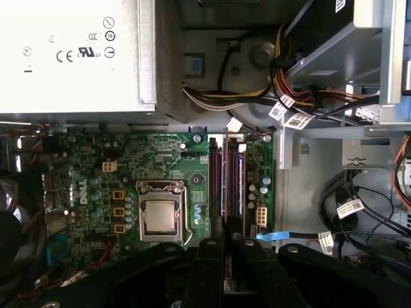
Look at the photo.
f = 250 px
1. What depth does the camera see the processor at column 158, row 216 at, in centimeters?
Close to 26.7 centimeters.
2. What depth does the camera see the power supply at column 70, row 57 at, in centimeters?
Close to 11.9 centimeters.
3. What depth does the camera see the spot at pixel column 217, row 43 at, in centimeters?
Close to 26.6 centimeters.
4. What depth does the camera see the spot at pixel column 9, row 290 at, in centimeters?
Close to 18.7 centimeters.
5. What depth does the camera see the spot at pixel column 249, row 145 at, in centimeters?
Close to 26.6 centimeters.
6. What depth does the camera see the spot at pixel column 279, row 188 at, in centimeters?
Close to 28.0 centimeters.
